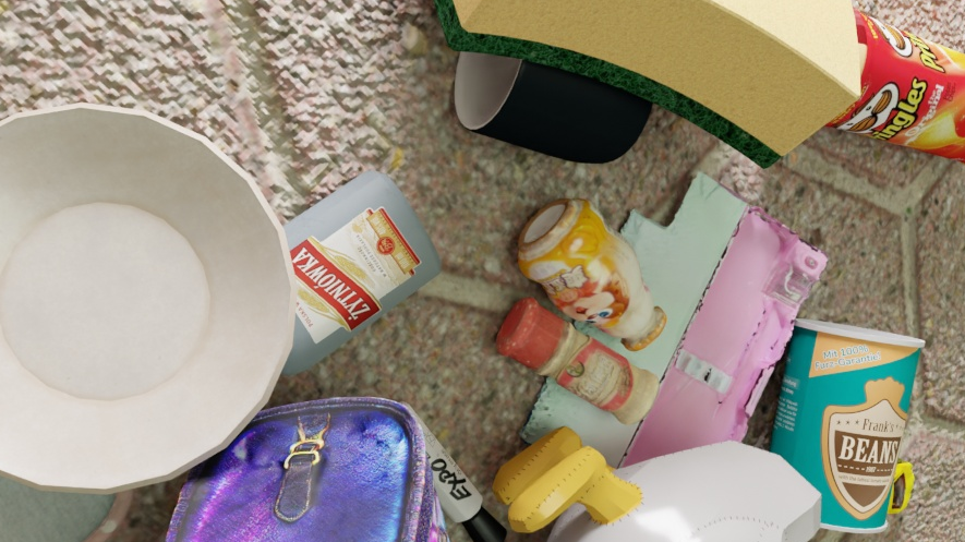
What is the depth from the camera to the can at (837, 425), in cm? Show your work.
Edge pixels: (847, 325), (847, 531)
True size across the line of sight ≈ 15.8 cm
Size in the image = 531 − 325 = 206 px
Focal length ≈ 1000 px
Distance = focal length × true size ÷ size in the image = 1000 × 15.8 ÷ 206 = 76.7 cm
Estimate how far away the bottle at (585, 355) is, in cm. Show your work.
Edge pixels: (504, 320), (653, 404)
True size across the line of sight ≈ 11.2 cm
Size in the image = √((653 − 504)² + (404 − 320)²) = 171 px
Distance = focal length × true size ÷ size in the image = 1000 × 11.2 ÷ 171 = 65.5 cm
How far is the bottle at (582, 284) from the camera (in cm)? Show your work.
Edge pixels: (534, 213), (653, 342)
True size across the line of sight ≈ 11.3 cm
Size in the image = √((653 − 534)² + (342 − 213)²) = 176 px
Distance = focal length × true size ÷ size in the image = 1000 × 11.3 ÷ 176 = 64.2 cm
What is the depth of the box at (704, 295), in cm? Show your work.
Edge pixels: (743, 201), (611, 465)
True size across the line of sight ≈ 21.0 cm
Size in the image = √((743 − 611)² + (465 − 201)²) = 295 px
Distance = focal length × true size ÷ size in the image = 1000 × 21.0 ÷ 295 = 71.2 cm
